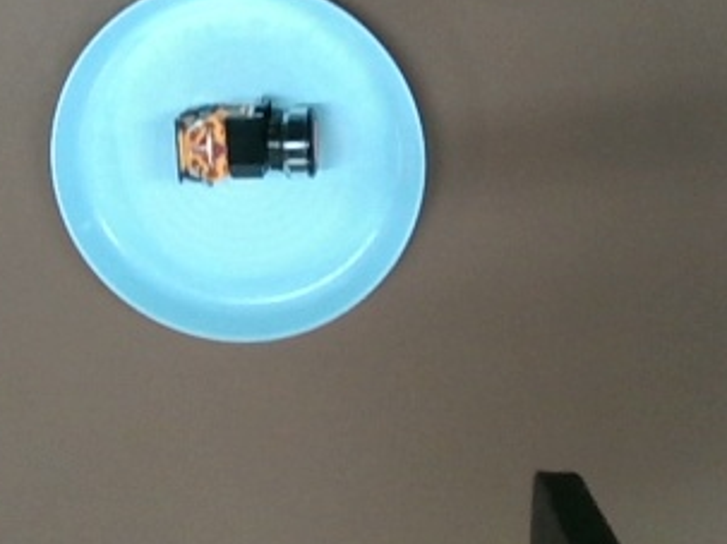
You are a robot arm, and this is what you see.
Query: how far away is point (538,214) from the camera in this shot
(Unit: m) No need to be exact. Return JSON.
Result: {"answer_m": 0.48}
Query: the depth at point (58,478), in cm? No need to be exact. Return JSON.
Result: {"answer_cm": 54}
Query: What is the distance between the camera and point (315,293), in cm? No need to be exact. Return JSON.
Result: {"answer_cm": 49}
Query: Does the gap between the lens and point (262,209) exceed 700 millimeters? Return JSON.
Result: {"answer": false}
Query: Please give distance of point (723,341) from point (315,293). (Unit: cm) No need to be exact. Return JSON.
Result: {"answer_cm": 22}
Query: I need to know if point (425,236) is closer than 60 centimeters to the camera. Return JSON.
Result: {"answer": true}
